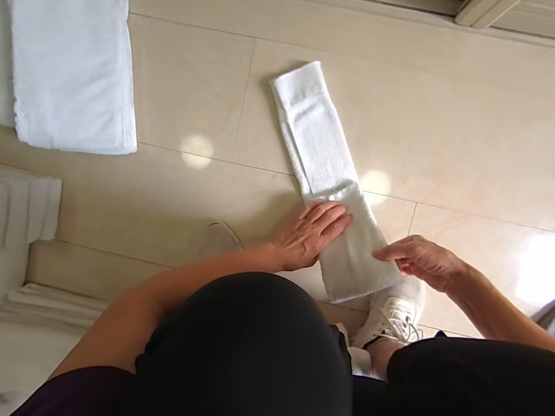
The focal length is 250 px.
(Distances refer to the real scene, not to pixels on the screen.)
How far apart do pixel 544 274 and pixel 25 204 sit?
3.756 feet

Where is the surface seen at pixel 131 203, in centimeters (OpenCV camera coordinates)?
(-33.4, -1.1, 57.3)

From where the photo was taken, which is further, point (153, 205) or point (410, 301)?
point (153, 205)

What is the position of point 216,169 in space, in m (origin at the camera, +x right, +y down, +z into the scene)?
(-0.132, -0.085, 0.545)

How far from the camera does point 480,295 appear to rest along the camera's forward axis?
34.7cm

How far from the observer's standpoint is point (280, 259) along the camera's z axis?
46.9cm

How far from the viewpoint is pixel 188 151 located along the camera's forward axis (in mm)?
553

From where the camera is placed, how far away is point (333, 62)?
51.1 centimetres

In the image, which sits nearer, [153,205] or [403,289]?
[403,289]

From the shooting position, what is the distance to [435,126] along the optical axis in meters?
0.509

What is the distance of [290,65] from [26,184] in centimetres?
59.0

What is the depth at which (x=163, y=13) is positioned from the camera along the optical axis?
53.7 centimetres

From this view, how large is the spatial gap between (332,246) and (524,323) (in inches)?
10.73

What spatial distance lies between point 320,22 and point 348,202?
1.202 ft

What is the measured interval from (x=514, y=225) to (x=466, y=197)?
118 millimetres

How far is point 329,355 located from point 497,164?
0.565m

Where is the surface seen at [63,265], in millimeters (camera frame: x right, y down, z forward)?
(-498, 134, 583)

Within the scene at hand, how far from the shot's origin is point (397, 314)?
19.35 inches

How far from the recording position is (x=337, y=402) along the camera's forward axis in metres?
0.166

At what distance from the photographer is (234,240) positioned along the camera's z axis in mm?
553

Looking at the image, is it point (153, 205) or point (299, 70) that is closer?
point (299, 70)
